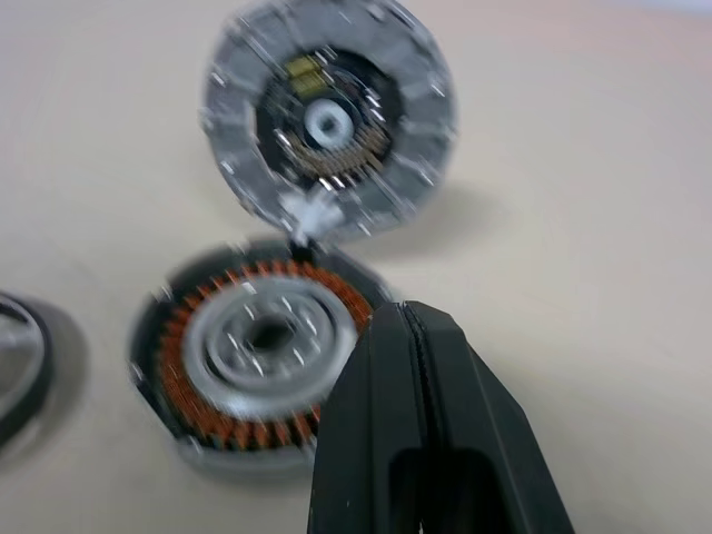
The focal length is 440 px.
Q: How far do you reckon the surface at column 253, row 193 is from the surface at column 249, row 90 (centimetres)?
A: My estimate is 4.0 cm.
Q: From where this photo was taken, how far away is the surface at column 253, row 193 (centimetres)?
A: The surface at column 253, row 193 sits about 18.2 cm away.
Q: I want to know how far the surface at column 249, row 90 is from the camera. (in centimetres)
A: 16.6 cm from the camera.
